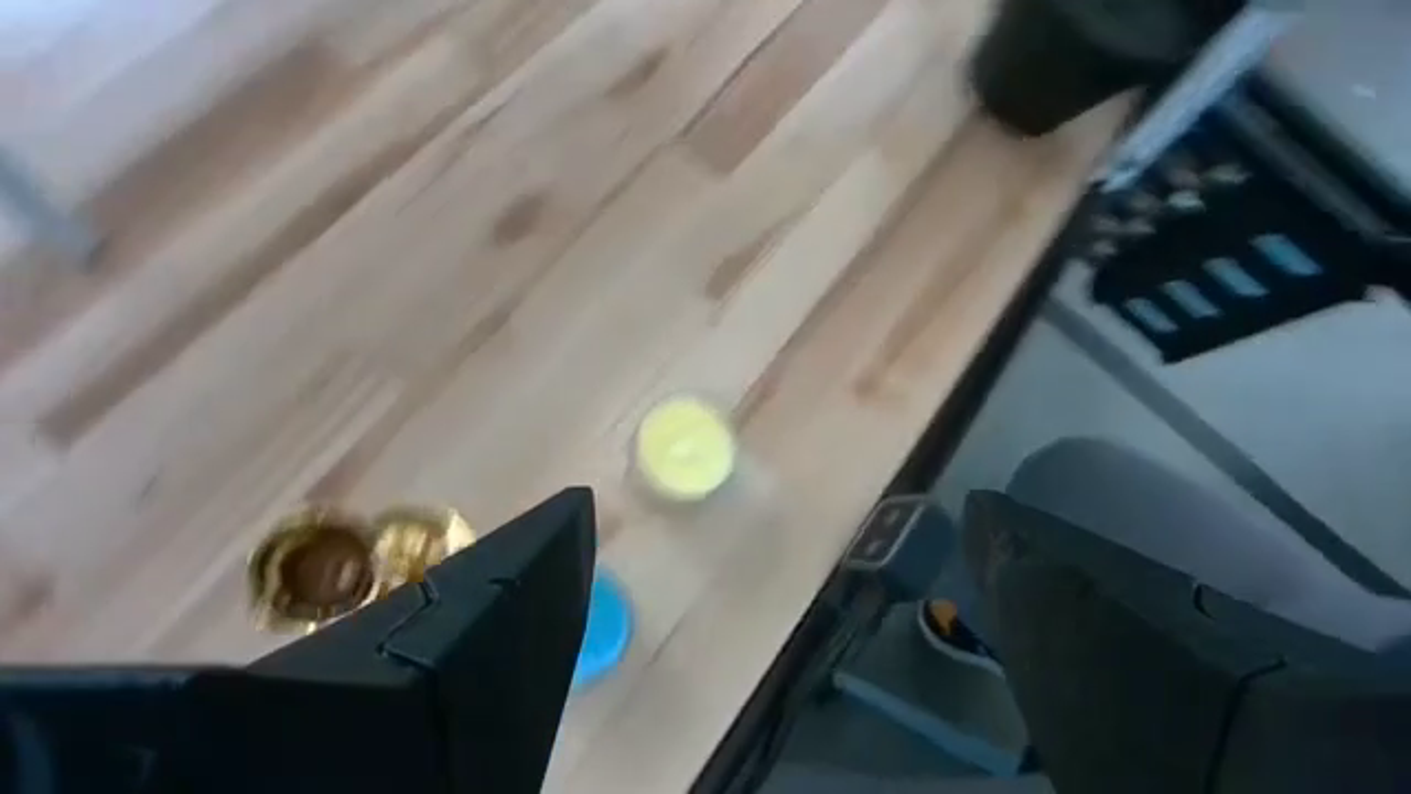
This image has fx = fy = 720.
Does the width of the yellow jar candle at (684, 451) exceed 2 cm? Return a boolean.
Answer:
true
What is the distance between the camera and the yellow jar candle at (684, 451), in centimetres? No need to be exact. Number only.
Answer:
34
